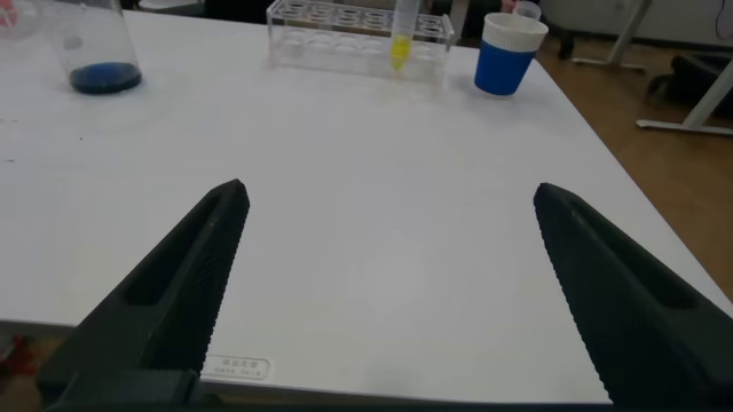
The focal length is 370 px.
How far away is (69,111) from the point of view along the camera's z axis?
0.389m

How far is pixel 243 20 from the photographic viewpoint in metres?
0.876

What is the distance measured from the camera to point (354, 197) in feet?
1.089

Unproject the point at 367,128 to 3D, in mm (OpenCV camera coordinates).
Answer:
(4, -91, 418)

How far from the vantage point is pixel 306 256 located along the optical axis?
0.278 meters

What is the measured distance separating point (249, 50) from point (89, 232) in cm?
37.2

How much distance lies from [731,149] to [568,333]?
2558mm

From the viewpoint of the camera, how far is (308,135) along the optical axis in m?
0.396

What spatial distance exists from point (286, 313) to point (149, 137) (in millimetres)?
249

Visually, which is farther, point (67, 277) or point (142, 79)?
point (142, 79)

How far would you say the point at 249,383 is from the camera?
0.677ft

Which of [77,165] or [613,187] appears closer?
[77,165]

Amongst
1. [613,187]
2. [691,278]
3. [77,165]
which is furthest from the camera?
[613,187]

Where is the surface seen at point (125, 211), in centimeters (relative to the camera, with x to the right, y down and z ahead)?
(-19.1, 0.1, 29.6)

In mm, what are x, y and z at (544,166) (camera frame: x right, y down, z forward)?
(192, -46, 393)

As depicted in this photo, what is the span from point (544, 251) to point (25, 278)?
0.377m

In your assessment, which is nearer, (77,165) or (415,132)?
(77,165)

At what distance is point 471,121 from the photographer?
0.450 m

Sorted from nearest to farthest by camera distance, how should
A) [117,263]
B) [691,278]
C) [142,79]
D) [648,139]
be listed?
[117,263], [691,278], [142,79], [648,139]

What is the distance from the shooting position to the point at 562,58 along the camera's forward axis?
2.745 m

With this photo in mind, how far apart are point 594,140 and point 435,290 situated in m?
0.320

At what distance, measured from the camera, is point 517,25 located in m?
0.476

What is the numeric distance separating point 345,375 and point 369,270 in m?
0.079
